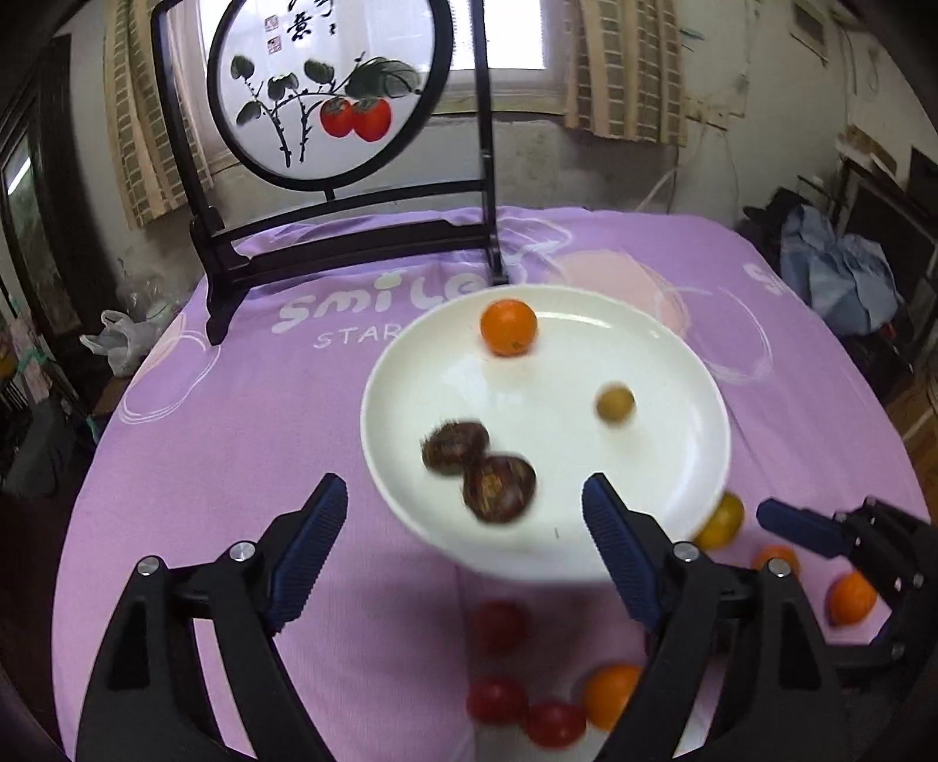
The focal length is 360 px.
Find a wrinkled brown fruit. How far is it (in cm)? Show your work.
Pixel: (499, 482)
Edge pixels: (463, 487), (534, 490)
Span in pixels = √((534 - 463)² + (490 - 487)²) = 71 px
Physical span ≈ 4.0 cm
Depth = focal length · physical span / span in pixels = 360 · 4.0 / 71 = 20.3 cm
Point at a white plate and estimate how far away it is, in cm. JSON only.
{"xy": [666, 461], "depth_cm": 21.6}
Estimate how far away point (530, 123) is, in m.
0.763
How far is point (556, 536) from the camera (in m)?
0.191
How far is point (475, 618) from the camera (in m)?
0.155
